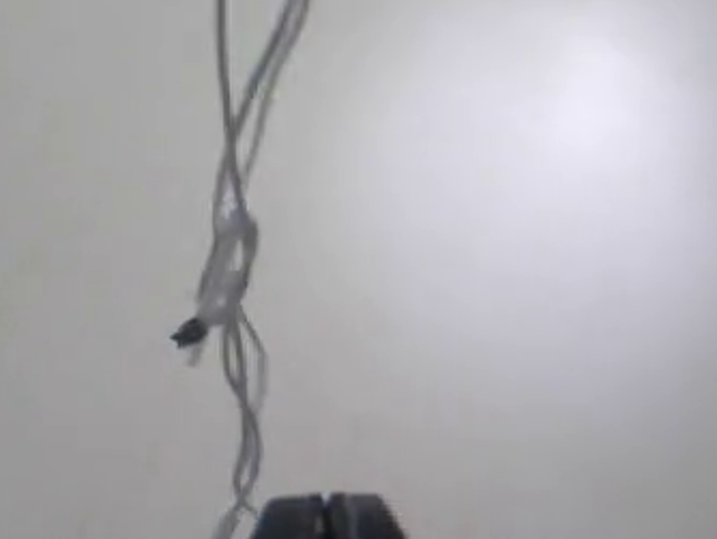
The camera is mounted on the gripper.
Please report the distance between the lens and the point at (x=597, y=355). Answer in centimeters.
42.0
From this vantage point, how far off is the point at (x=685, y=97)? Answer in centimeters.
56.0
what depth is the point at (x=700, y=381) at
Answer in centimeters.
41.6
